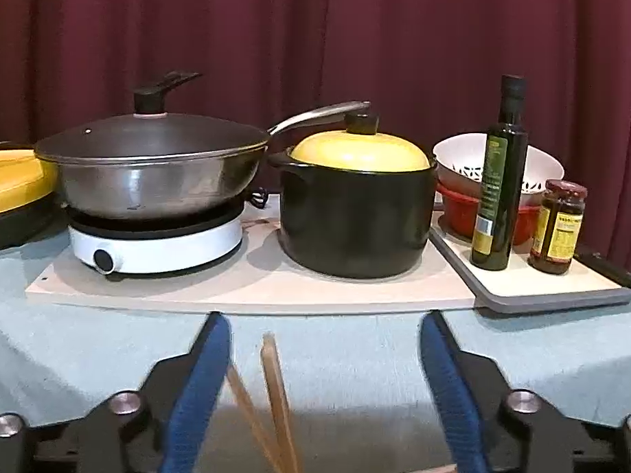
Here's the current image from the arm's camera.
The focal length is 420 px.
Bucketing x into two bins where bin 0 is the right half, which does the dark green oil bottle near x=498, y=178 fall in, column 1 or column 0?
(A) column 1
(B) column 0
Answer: (B)
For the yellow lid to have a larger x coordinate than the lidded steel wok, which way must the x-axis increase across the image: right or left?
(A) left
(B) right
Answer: (B)
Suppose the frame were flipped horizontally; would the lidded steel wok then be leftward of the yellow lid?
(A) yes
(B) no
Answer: (B)
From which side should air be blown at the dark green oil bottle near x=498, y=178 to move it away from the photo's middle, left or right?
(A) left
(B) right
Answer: (A)
